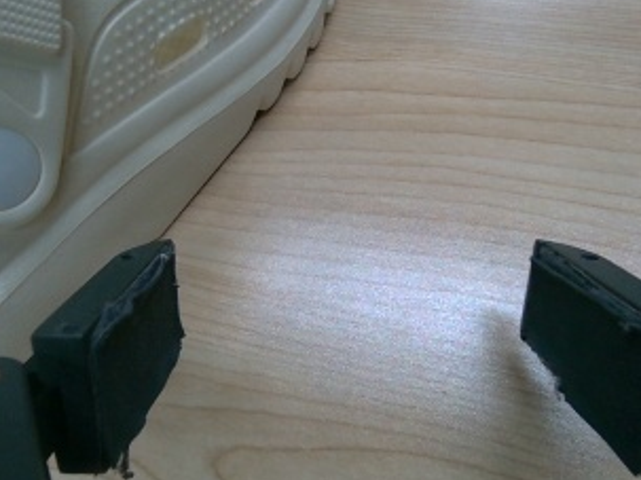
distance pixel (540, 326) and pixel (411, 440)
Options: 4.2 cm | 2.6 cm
4.2 cm
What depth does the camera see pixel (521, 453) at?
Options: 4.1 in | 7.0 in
4.1 in
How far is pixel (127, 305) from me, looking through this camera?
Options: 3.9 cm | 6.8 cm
6.8 cm
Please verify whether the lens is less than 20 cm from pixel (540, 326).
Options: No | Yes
Yes
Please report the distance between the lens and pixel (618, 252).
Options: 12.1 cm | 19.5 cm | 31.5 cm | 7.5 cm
12.1 cm
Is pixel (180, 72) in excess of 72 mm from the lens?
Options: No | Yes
Yes
